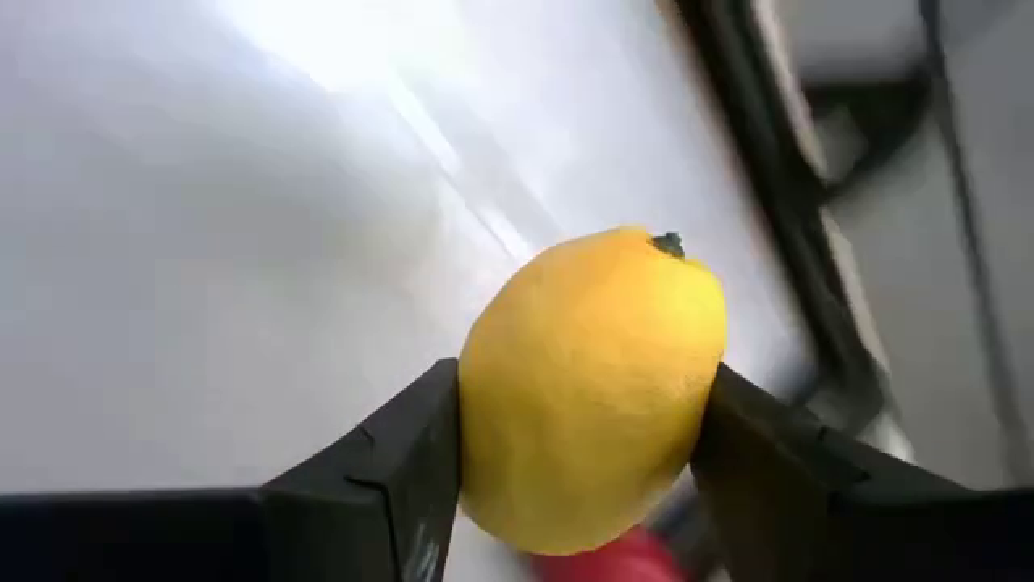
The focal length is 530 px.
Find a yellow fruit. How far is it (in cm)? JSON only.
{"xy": [590, 356], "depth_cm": 8.1}
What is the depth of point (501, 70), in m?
0.186
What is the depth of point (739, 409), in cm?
8.2
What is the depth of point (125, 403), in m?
0.169
